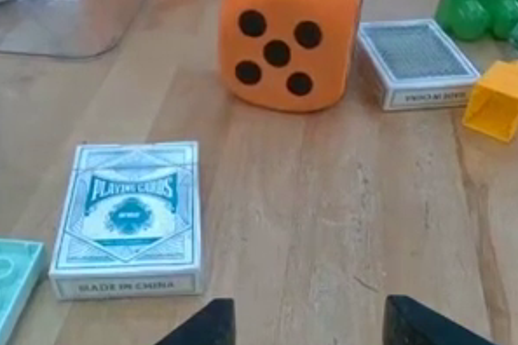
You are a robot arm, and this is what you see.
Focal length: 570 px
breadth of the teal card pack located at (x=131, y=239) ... 6.4 centimetres
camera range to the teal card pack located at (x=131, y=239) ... 25.7 centimetres
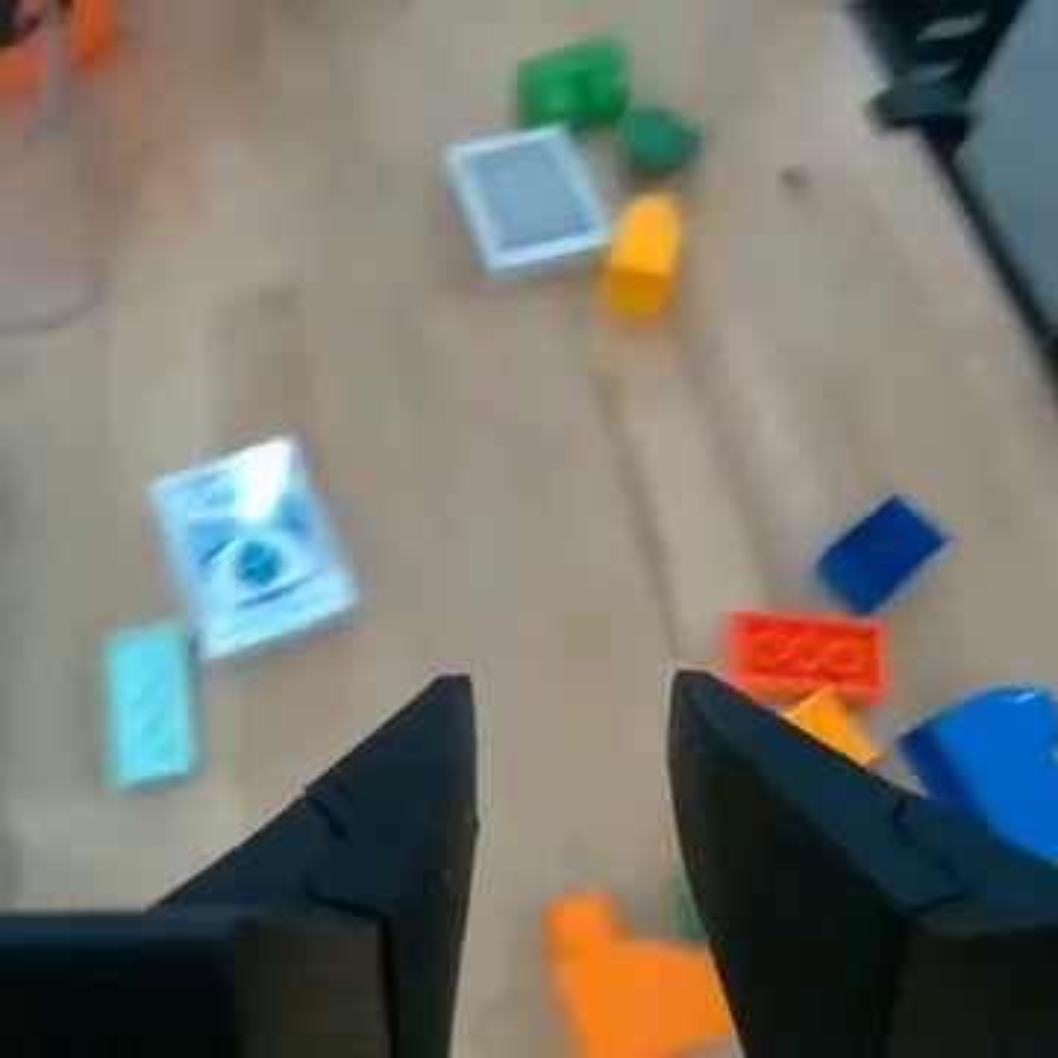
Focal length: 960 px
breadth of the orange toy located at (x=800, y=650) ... 3.2 centimetres
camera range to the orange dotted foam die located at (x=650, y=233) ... 48.0 centimetres
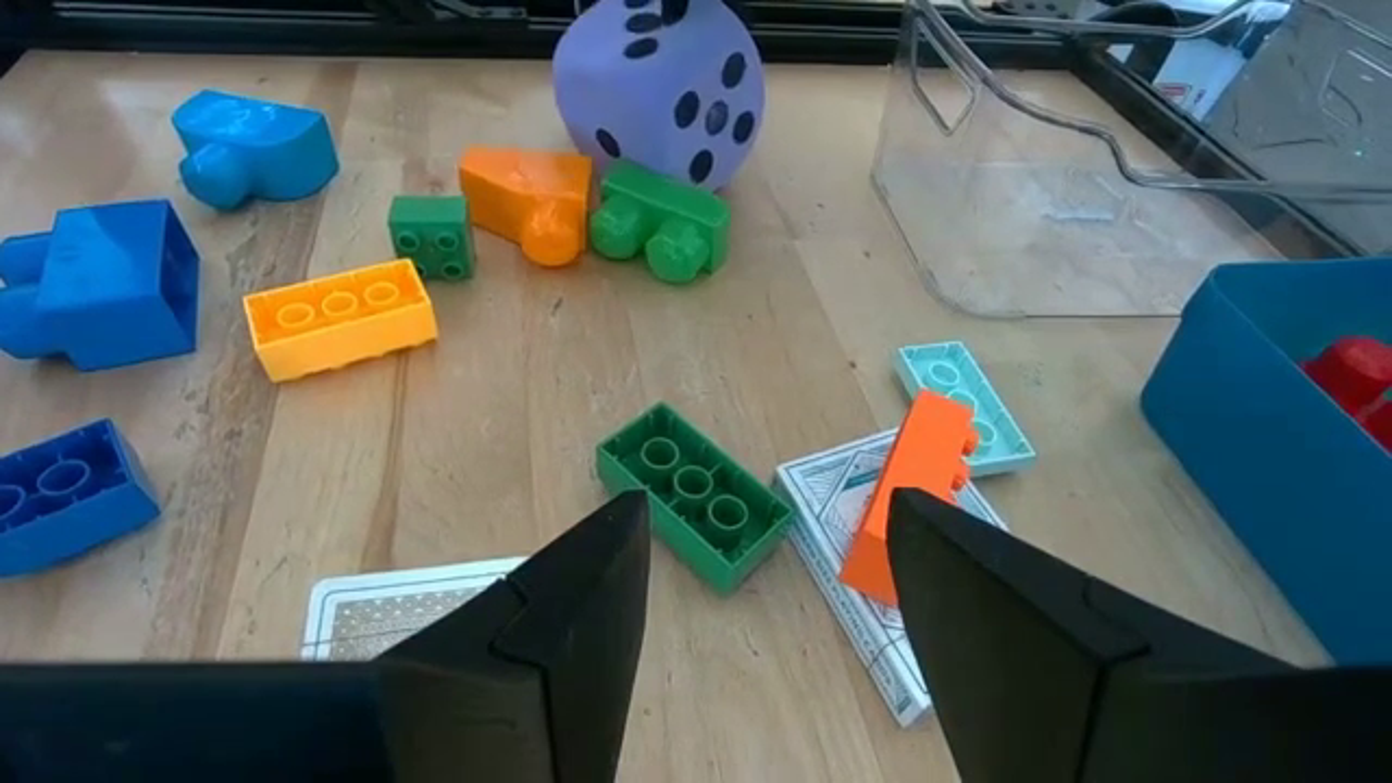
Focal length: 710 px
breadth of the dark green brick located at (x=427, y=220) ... 3.3 centimetres
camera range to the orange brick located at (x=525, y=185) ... 32.4 centimetres
